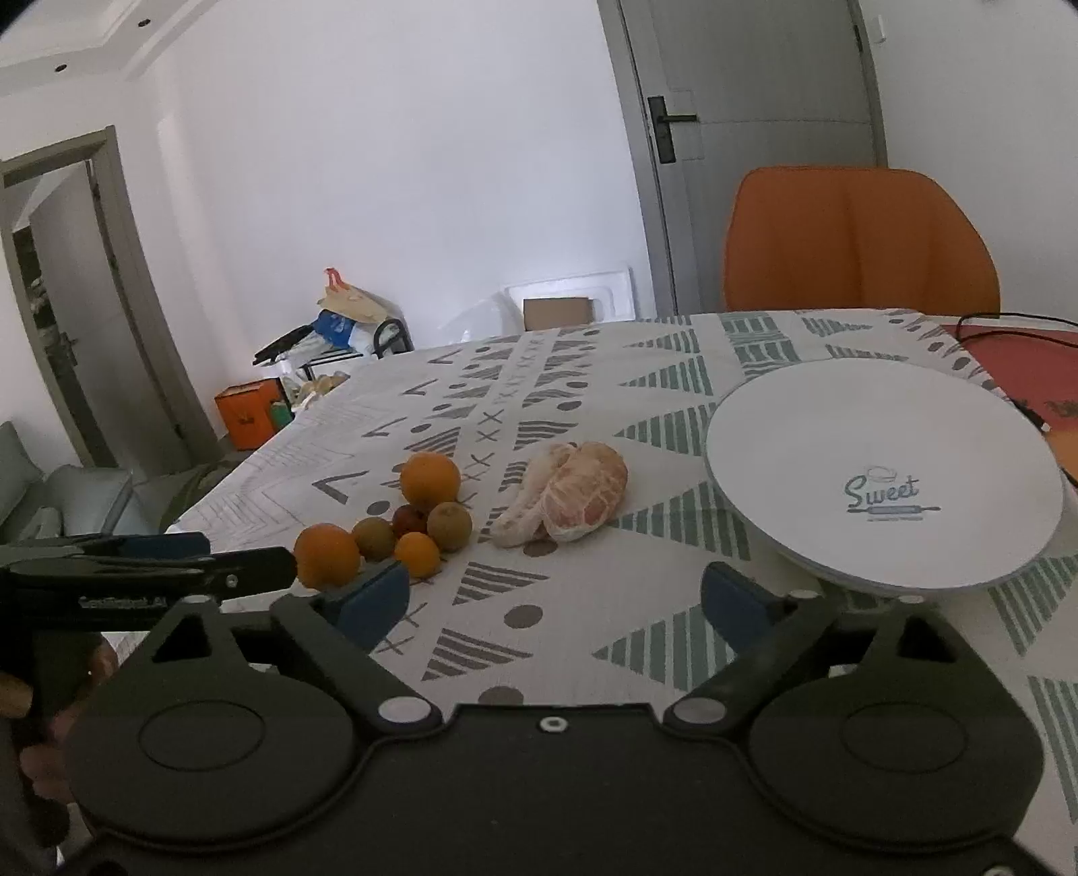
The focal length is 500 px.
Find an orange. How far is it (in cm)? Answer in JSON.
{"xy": [428, 476], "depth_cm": 30.6}
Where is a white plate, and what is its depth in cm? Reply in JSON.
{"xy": [884, 476], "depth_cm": 24.4}
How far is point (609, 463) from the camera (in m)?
0.285
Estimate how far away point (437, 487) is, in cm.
30.6
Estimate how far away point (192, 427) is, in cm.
227.3
